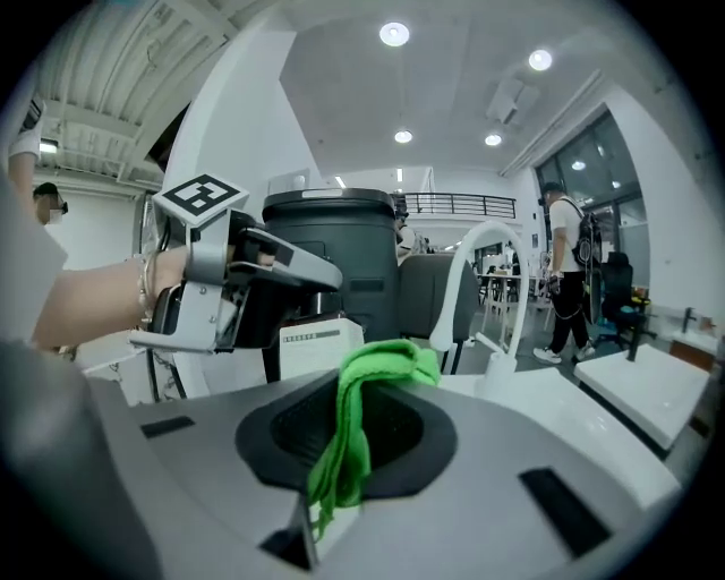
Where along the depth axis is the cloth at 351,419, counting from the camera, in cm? The depth is 9.1 cm.
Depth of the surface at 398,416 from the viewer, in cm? It's 6.7 cm away.
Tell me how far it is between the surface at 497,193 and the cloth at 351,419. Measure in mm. Around 6845 mm, point to point.
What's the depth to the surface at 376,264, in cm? I'd estimate 57.9 cm.
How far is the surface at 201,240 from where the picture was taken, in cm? The camera is 9.0 cm from the surface at 201,240.
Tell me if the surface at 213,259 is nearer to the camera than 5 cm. no
